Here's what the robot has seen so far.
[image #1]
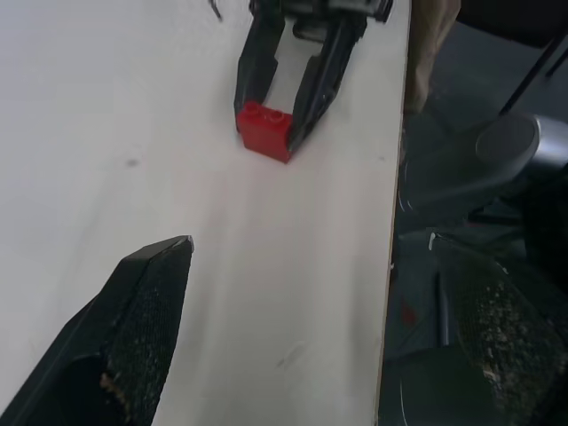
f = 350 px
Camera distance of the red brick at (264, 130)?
About 21.2 centimeters.
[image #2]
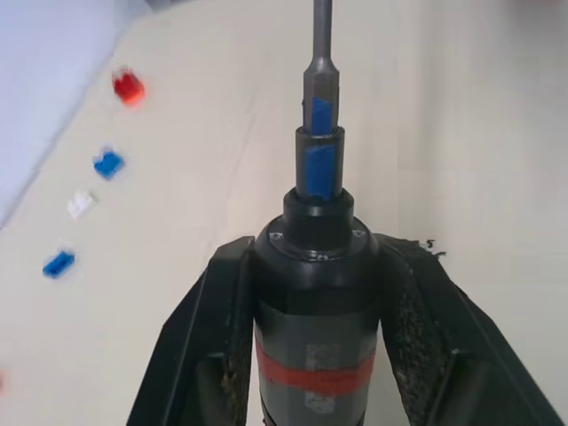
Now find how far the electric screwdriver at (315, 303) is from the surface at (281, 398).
About 3.2 centimeters.
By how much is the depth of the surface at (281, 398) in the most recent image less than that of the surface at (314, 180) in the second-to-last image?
13.3 centimeters.
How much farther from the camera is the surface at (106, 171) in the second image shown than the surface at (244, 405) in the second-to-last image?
29.9 centimeters.
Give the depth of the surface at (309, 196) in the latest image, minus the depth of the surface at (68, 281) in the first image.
-11.9 centimeters.
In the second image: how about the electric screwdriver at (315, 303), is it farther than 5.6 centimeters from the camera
Yes.
